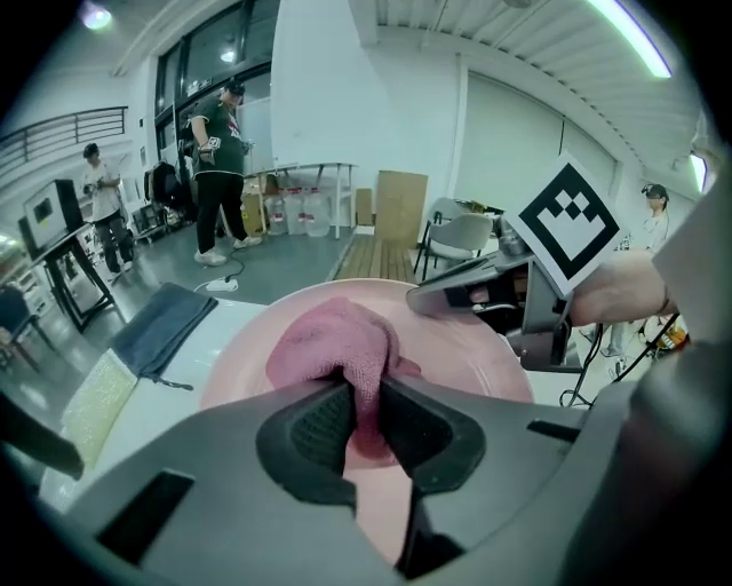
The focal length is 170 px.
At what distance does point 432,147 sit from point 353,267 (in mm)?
1814

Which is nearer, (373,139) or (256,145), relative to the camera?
(373,139)

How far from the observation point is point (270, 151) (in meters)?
2.01

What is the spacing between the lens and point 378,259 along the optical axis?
1.65 m

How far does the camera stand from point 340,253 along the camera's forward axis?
1.51 metres

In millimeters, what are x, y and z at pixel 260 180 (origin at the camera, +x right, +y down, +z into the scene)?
(-1202, -1279, 1637)

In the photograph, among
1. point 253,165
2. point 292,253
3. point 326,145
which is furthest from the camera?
point 253,165

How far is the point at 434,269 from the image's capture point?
1985 millimetres

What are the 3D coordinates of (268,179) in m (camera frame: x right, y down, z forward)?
(-1.188, -1.383, 1.776)

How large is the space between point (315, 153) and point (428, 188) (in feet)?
4.93

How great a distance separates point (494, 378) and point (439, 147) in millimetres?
2549

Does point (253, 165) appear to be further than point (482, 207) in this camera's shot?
Yes

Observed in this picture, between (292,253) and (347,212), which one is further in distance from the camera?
(347,212)

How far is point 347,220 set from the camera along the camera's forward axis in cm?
213.2

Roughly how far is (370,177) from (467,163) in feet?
4.34

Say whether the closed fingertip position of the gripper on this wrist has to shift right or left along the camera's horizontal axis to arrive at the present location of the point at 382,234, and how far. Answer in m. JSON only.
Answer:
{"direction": "right", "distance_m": 0.235}

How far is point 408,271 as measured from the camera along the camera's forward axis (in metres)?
1.70

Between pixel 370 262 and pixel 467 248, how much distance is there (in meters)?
0.83

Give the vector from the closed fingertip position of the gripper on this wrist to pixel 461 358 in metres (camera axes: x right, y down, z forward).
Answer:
(0.069, 0.001, 0.013)

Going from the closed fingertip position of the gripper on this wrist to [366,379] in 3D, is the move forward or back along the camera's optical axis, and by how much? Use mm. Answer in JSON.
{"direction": "back", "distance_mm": 36}

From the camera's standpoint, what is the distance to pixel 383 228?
2243mm

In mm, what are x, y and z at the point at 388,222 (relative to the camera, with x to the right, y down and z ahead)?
(312, -903, 2198)

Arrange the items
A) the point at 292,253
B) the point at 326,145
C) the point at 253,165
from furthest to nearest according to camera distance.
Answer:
the point at 253,165, the point at 326,145, the point at 292,253

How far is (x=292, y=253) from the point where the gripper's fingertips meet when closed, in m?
1.56

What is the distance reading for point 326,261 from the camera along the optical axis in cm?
137.3

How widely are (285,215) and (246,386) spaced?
6.923 ft

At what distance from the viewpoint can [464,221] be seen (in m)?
1.03
